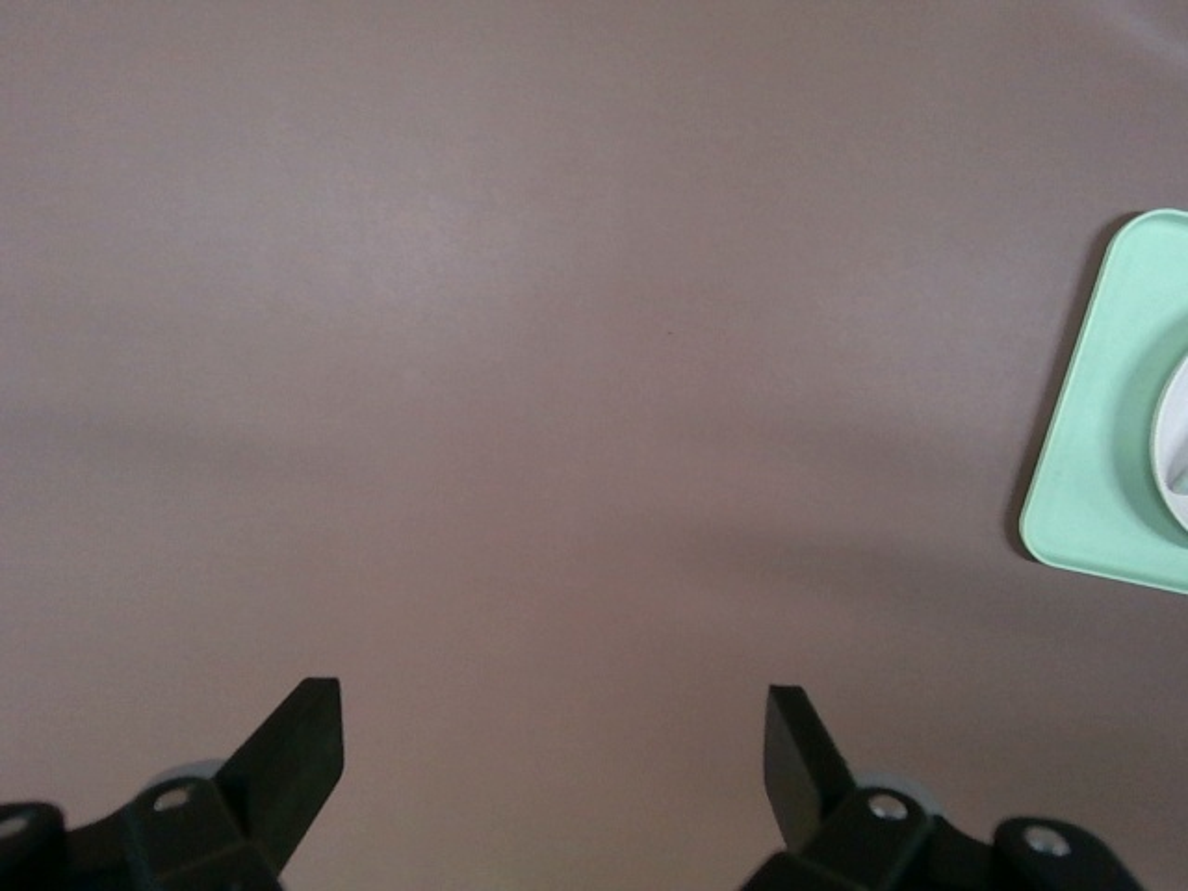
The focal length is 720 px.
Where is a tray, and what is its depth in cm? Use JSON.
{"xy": [1096, 518], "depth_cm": 54.0}
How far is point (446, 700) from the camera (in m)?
0.585
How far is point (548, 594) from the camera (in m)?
0.568
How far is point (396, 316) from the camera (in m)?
0.536
